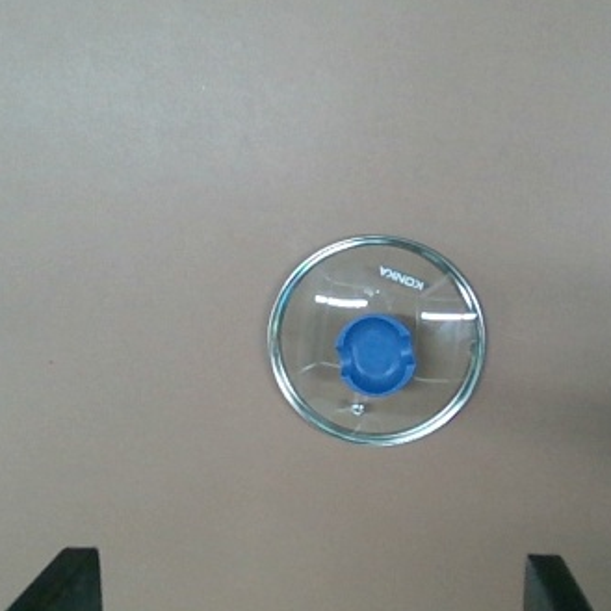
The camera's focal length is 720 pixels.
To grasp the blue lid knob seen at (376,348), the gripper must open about 55 mm.
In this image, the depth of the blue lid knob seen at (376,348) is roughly 529 mm.
